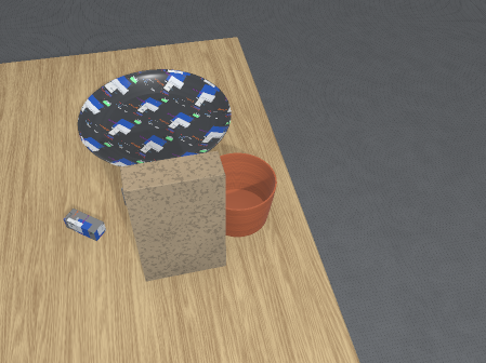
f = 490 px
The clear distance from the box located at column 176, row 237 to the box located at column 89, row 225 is 0.070 metres.
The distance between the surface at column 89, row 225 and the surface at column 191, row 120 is 0.261 metres.
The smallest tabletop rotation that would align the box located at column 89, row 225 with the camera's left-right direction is 26 deg.
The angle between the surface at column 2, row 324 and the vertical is 90 deg.
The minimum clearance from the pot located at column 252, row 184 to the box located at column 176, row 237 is 0.009 metres.
